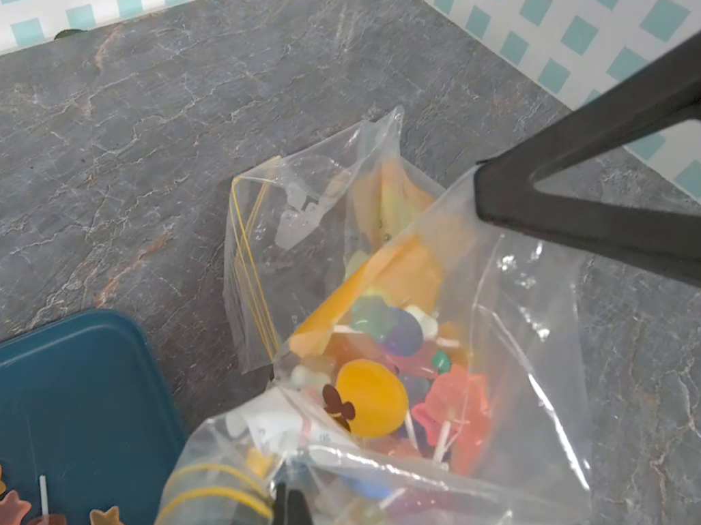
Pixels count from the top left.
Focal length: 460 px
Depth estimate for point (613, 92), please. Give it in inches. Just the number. 5.3
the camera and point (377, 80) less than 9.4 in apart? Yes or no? No
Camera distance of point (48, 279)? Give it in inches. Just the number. 11.8
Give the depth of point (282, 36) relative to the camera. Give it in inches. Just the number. 20.4
